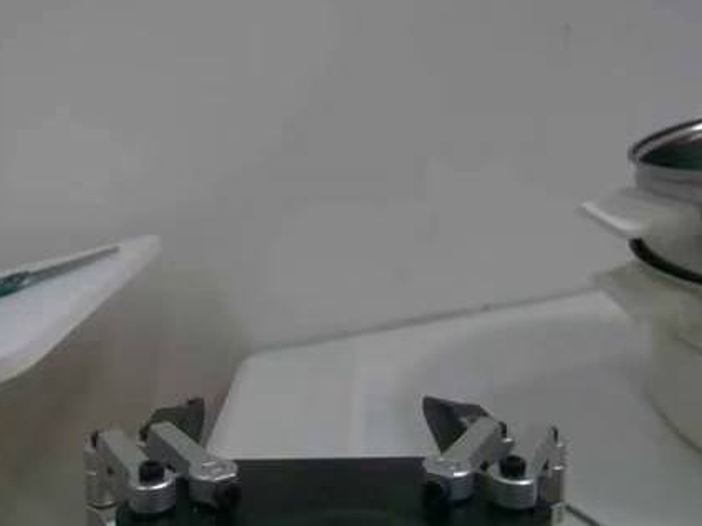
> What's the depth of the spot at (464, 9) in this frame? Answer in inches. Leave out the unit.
25.2
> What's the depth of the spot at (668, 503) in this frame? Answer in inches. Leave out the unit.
15.4
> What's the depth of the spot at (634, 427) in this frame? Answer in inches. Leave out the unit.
18.5
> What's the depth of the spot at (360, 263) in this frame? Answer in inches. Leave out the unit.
28.6
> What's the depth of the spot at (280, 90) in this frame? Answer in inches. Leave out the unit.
25.7
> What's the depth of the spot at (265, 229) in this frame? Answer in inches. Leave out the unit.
27.8
